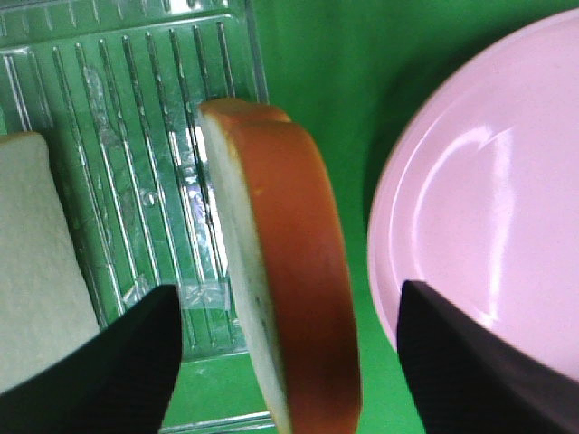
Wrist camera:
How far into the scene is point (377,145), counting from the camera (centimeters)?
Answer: about 22.2 centimeters
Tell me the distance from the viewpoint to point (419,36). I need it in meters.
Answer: about 0.211 meters
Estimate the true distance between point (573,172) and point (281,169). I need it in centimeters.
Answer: about 18.9 centimeters
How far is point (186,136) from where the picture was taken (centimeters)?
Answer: about 21.8 centimeters
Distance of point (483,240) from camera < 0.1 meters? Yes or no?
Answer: no
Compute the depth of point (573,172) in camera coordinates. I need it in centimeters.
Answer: about 22.4 centimeters
